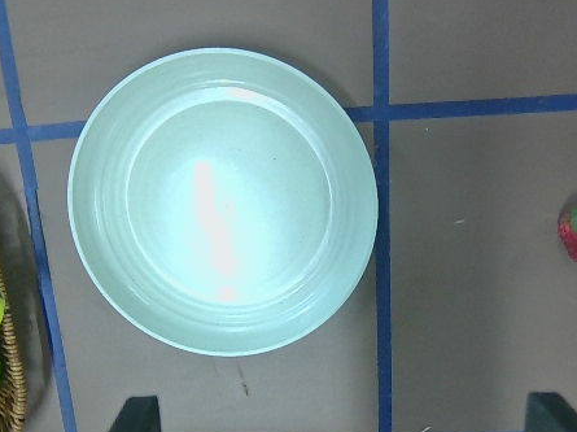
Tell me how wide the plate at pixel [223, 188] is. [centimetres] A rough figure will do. 19 centimetres.
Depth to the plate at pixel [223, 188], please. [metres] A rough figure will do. 0.40 metres.
